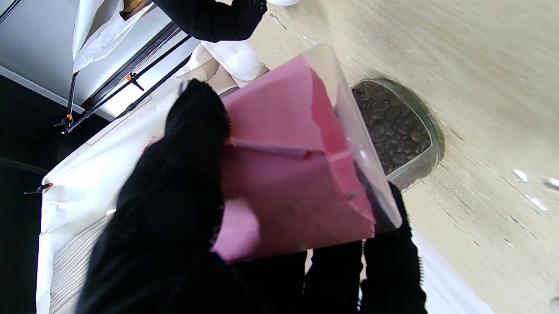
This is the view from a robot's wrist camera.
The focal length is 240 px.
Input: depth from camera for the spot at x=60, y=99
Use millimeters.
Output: 2911
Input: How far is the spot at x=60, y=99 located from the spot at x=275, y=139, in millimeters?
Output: 3919
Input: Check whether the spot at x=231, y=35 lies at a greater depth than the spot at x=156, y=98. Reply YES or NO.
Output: NO.
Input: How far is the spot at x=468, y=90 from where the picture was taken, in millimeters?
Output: 152
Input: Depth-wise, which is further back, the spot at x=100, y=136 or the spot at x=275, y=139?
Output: spot at x=100, y=136
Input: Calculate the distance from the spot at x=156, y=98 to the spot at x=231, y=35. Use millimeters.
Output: 939
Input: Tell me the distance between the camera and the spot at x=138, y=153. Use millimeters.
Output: 953
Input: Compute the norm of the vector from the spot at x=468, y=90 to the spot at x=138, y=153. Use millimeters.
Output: 1035
